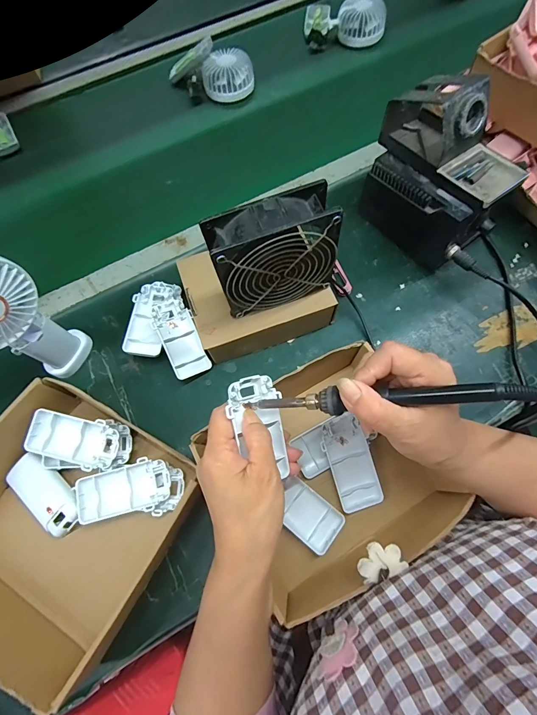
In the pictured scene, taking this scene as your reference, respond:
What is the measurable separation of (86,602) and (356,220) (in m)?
0.566

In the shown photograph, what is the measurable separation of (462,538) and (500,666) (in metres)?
0.096

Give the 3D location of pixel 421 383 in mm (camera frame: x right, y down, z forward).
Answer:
(109, 19, 239)

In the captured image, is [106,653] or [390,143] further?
[390,143]

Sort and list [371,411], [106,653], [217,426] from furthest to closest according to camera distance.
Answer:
[106,653] > [217,426] > [371,411]

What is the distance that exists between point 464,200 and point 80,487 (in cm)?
51.8

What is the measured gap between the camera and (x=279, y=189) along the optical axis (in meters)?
0.511

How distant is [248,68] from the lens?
57.7 cm

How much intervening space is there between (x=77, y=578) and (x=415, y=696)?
0.324 metres

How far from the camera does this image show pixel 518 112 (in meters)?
0.461

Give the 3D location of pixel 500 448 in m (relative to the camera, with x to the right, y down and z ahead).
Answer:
(0.190, 0.075, 0.275)

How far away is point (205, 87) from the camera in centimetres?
59.0

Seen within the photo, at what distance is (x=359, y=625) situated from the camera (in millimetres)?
241

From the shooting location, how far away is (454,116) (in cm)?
34.7

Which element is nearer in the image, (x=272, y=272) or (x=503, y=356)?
(x=272, y=272)

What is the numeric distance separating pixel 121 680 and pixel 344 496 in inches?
21.23

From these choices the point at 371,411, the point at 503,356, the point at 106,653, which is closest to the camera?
the point at 371,411

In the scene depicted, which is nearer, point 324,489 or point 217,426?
point 217,426

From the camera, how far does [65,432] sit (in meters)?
0.359

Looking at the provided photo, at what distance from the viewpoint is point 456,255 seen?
41.9cm

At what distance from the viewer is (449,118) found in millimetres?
347

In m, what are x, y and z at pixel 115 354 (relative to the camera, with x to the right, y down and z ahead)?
(-0.197, -0.004, 0.431)

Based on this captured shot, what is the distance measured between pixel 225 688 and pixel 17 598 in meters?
0.239
